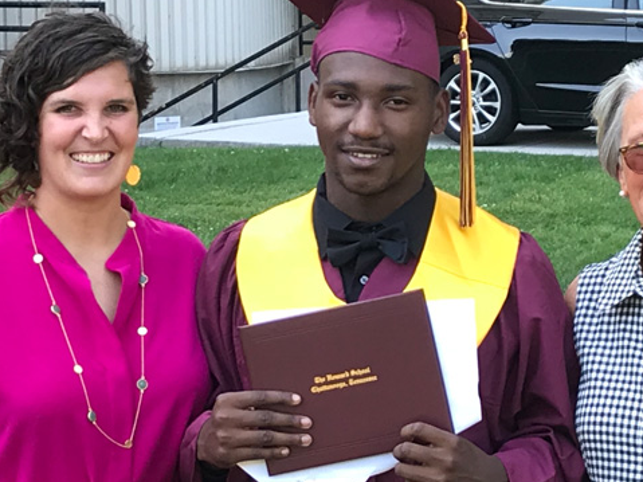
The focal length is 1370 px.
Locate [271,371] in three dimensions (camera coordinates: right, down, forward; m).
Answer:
(-0.09, 0.24, 2.53)

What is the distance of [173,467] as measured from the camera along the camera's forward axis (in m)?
2.83

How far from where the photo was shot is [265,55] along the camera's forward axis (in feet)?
58.7

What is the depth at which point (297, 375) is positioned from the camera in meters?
2.53

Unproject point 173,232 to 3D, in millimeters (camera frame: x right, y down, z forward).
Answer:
(-321, -18, 3005)

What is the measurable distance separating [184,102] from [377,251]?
1375cm

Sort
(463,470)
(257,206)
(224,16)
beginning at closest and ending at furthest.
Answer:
(463,470)
(257,206)
(224,16)

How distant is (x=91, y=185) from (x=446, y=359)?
2.60 feet

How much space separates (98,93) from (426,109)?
2.16 feet

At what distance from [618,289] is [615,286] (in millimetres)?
15

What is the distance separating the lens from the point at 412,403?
2549 mm

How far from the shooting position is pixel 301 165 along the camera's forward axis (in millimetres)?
9777

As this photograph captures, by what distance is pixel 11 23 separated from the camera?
15332 millimetres

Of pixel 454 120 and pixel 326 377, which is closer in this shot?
pixel 326 377

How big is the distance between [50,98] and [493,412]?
108 centimetres

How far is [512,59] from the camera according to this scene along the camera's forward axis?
1060 centimetres

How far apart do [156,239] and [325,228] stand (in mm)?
388

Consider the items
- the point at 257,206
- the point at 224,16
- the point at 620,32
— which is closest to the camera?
the point at 257,206

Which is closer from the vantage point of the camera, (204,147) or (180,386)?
(180,386)

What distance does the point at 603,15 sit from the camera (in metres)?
10.5

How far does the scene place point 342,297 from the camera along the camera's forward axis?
2736 millimetres

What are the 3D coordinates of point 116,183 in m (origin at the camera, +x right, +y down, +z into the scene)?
(-0.42, -0.12, 2.82)
